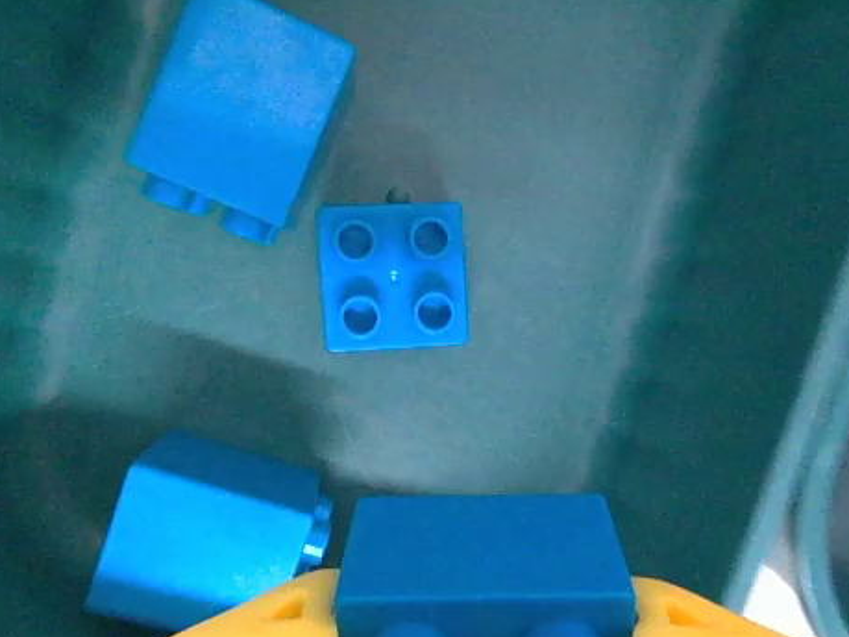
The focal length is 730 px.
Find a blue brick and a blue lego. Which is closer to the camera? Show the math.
Blue brick: pixel (391, 258), depth ~ 15.9 cm
Blue lego: pixel (252, 82), depth ~ 13.8 cm
Comparison: 13.8 < 15.9
Closer to the camera: blue lego
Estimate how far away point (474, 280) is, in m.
0.183
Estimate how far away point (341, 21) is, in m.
0.169
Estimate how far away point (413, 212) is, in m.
0.159
